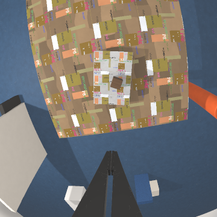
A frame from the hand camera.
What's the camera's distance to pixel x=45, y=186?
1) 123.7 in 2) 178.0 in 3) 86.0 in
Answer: 3)
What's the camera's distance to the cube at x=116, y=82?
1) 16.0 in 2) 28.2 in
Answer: 1)
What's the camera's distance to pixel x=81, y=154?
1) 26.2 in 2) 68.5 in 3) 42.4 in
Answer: 2)
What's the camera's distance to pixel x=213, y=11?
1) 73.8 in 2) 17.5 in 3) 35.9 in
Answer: 3)
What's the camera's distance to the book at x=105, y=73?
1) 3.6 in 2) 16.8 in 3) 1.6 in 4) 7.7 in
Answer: 2)
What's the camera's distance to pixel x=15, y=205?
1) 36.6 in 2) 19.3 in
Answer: 1)
